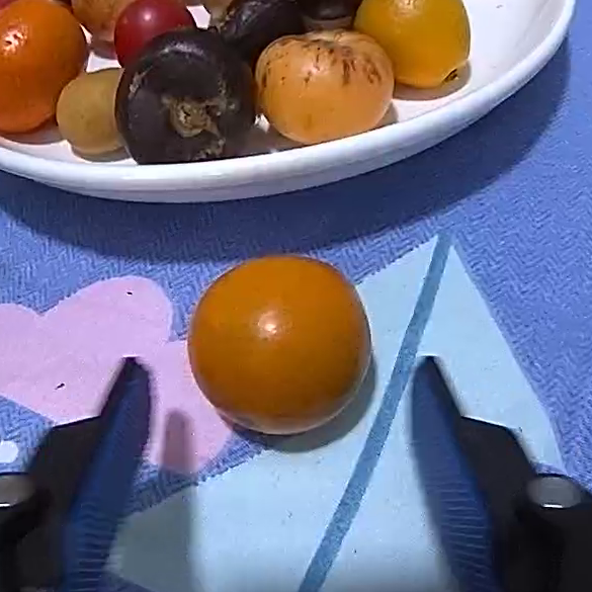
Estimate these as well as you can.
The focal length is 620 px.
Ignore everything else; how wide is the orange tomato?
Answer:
I'd estimate 38 millimeters.
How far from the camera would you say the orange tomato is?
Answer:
It's 117 millimeters away.
